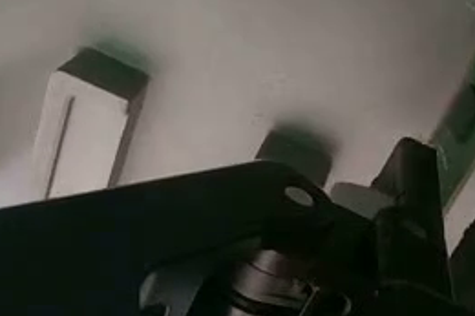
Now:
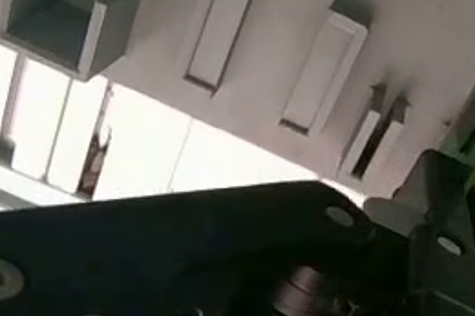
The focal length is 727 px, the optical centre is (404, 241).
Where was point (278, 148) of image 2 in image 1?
out of view
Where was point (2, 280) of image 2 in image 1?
on the gripper
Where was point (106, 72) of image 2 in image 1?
out of view
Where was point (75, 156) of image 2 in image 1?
out of view
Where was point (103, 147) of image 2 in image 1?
out of view
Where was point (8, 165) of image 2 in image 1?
out of view
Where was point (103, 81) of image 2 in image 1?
out of view
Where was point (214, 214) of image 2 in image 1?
on the gripper
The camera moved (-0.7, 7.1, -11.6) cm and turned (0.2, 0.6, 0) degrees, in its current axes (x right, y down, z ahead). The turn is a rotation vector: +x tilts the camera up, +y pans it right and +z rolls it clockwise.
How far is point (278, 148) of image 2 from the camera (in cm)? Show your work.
Match in image 1: out of view, so can't triangulate
Depth by eye ≈ 32.4 cm
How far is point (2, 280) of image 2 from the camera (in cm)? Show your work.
Match in image 1: it moves with the camera, so can't triangulate
Depth by eye ≈ 7.5 cm
